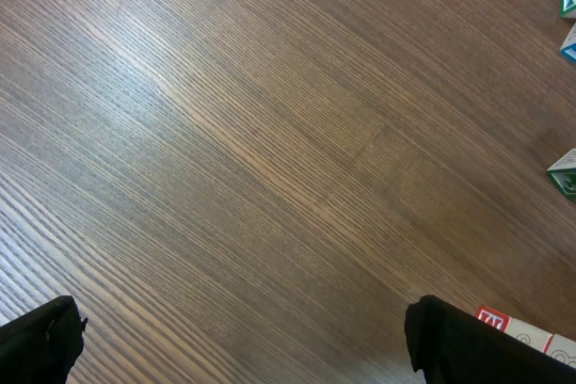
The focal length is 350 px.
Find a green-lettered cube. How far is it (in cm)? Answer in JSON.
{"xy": [570, 171], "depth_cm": 27.1}
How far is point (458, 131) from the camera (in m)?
0.288
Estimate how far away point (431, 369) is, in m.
0.088
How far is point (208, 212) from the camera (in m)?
0.271
